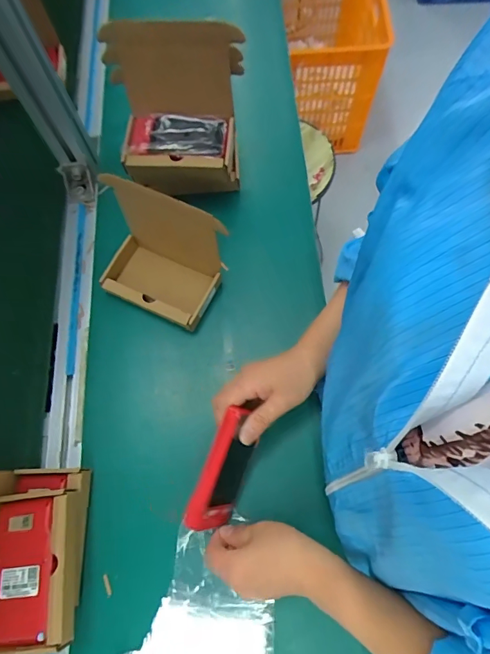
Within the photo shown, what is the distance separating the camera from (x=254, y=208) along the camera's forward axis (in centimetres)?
61.9

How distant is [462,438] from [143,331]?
1.376 ft

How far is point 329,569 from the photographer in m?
0.324

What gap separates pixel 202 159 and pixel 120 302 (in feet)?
0.691

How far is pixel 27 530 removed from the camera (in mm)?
400

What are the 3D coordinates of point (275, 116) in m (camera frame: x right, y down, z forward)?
(0.043, -0.298, 0.582)

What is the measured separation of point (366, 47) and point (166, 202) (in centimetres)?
133.2

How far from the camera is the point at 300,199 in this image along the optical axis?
0.635 metres

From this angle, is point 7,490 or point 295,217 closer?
point 7,490

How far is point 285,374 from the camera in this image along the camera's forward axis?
15.89 inches

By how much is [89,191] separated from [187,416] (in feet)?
1.176

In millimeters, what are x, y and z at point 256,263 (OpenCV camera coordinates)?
(19, -99, 640)

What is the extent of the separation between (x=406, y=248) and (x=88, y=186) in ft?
1.653

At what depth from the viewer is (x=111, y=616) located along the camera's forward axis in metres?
0.411

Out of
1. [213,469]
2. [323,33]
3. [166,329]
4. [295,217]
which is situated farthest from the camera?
[323,33]

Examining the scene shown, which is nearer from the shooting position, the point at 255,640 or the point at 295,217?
the point at 255,640

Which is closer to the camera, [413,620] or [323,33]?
[413,620]

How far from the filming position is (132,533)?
1.466 feet

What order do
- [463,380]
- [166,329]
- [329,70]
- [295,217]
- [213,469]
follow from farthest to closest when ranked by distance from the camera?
[329,70], [295,217], [166,329], [213,469], [463,380]

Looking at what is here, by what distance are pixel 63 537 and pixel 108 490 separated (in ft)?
0.249

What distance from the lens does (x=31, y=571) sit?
388 mm

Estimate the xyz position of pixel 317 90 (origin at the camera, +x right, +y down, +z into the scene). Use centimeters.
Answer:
(26.2, -85.7, 148.8)

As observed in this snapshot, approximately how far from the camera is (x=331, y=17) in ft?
6.743
